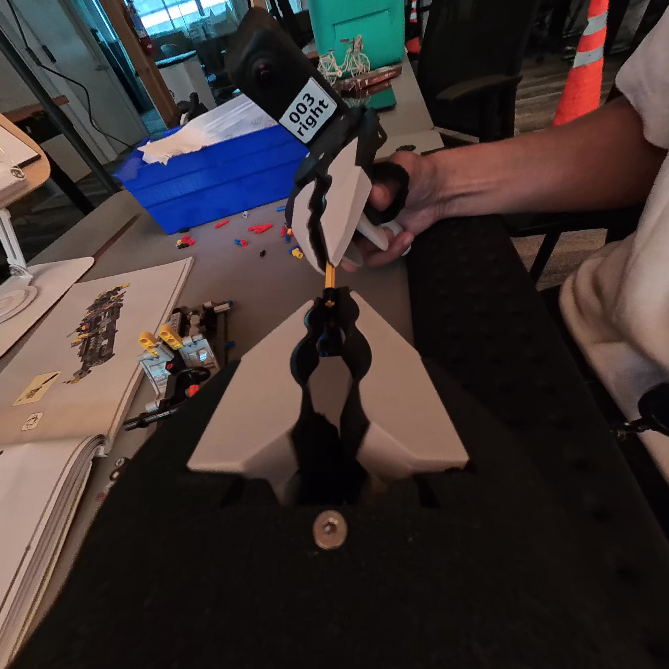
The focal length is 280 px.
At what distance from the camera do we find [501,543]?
48mm

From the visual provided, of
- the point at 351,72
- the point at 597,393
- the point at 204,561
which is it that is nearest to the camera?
the point at 204,561

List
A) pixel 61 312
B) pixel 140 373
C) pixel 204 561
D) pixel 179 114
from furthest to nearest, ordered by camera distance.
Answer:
pixel 179 114
pixel 61 312
pixel 140 373
pixel 204 561

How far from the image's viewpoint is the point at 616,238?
329 mm

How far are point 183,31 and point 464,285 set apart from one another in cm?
706.9

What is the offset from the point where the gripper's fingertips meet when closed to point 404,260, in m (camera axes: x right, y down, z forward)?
(0.077, -0.068, 0.158)

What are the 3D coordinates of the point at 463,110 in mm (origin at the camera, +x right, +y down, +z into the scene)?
(432, -750, 940)

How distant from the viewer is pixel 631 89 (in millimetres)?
235

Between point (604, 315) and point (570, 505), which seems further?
point (604, 315)

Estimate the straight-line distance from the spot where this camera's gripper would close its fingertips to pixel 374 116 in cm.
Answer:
14.1

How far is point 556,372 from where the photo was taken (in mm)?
179

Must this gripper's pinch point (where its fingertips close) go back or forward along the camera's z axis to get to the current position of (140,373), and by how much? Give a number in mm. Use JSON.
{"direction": "forward", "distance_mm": 122}

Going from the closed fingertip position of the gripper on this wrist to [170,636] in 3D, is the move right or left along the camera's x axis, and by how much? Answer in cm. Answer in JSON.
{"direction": "left", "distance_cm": 2.3}

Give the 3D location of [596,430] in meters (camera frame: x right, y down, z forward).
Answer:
(0.144, 0.053, 0.154)

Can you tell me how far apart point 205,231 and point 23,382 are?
0.30m

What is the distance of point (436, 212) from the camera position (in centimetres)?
29.6

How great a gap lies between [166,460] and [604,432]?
20.7cm

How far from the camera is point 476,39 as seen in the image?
2.917ft

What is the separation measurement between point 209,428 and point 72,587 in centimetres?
3.3

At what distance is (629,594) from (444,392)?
128 millimetres

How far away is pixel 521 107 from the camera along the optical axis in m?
2.35

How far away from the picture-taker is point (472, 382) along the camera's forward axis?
185 mm

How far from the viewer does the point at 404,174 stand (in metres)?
0.20

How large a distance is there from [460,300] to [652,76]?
0.22 meters

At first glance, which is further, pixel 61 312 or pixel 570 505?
pixel 61 312

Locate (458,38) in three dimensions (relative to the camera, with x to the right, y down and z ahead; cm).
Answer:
(41.5, -99.3, 94.1)
